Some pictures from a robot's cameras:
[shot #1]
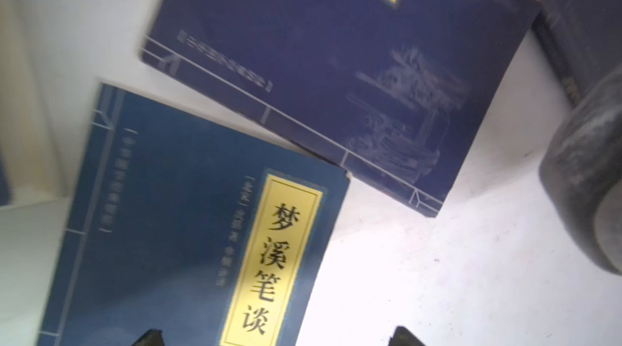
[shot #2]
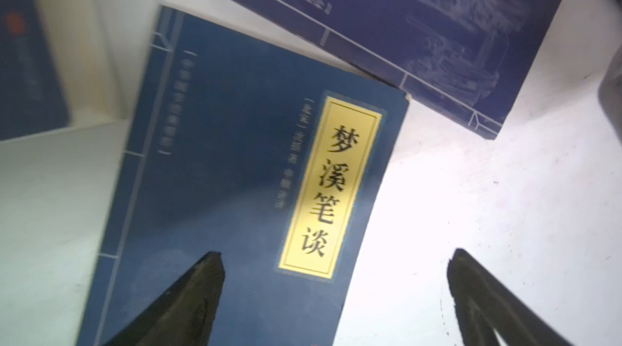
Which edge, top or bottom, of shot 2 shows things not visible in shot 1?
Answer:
bottom
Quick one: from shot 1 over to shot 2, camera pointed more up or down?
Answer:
down
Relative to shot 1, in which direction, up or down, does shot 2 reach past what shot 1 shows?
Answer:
down
